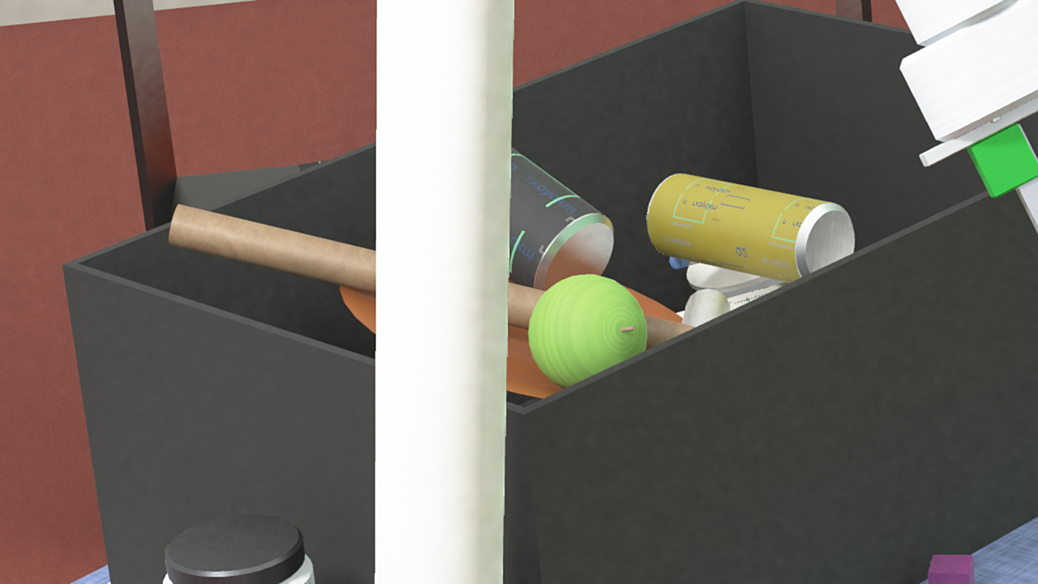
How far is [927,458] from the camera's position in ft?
7.040

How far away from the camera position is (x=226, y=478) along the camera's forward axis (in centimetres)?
212.3

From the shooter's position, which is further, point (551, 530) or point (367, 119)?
point (367, 119)

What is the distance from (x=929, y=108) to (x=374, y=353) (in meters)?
0.810

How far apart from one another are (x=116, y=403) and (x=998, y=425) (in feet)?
1.738

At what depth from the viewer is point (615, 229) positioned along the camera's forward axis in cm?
249.8

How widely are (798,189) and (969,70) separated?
3.175 feet

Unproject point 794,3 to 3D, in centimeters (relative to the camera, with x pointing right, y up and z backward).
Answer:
(40.2, 42.1, -531.4)

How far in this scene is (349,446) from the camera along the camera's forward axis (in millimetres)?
2024

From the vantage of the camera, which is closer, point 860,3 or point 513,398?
point 513,398

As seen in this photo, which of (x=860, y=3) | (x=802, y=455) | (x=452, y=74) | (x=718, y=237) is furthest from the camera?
(x=860, y=3)

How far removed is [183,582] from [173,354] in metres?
0.203

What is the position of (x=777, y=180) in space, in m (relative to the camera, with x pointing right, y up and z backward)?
(0.183, 0.079, -2.576)

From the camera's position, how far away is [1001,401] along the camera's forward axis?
2185mm

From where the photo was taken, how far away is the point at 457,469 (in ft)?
5.909

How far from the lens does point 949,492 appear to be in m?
2.167

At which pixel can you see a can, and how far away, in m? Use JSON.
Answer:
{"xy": [747, 228], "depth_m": 2.230}

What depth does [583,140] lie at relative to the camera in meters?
2.458
